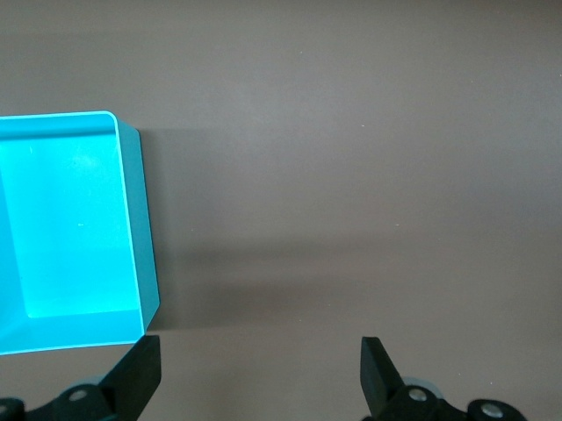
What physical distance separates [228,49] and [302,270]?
37.7cm

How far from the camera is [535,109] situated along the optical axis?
22.22 inches

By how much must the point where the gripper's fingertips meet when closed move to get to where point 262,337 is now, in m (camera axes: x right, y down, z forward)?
(-0.028, 0.154, 0.433)

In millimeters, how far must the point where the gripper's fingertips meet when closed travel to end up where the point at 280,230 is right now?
410

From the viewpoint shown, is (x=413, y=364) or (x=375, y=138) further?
(x=413, y=364)

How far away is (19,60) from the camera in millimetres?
516

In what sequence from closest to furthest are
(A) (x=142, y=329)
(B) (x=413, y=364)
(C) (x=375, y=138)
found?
1. (A) (x=142, y=329)
2. (C) (x=375, y=138)
3. (B) (x=413, y=364)

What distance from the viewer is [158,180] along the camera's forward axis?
551 millimetres

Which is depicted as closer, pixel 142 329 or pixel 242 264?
pixel 142 329

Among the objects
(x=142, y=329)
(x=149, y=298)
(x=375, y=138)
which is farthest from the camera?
(x=375, y=138)

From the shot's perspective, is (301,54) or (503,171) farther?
(503,171)

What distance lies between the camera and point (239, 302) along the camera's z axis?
58.7 centimetres

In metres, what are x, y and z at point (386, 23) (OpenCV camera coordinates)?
(0.163, -0.303, 0.534)

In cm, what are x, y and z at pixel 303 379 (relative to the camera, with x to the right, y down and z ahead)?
(3.6, 29.9, 61.3)

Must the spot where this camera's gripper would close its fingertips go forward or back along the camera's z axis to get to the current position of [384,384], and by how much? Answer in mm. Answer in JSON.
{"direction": "back", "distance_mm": 50}

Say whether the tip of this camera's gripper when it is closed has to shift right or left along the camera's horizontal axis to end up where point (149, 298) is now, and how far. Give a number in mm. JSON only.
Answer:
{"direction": "left", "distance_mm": 197}

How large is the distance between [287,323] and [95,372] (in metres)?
0.35

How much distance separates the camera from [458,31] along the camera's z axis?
54.1 centimetres

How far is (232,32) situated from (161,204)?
0.969 feet

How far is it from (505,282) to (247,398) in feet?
1.67

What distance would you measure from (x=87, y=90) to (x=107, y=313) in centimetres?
36.4

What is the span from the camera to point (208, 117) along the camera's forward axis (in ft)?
1.78

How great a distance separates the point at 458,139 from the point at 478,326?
0.34m

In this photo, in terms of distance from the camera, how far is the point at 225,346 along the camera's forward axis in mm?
597

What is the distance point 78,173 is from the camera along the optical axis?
0.54 meters

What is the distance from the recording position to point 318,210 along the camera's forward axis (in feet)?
1.87

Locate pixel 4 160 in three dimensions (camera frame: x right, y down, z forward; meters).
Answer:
(-0.442, -0.085, 0.535)
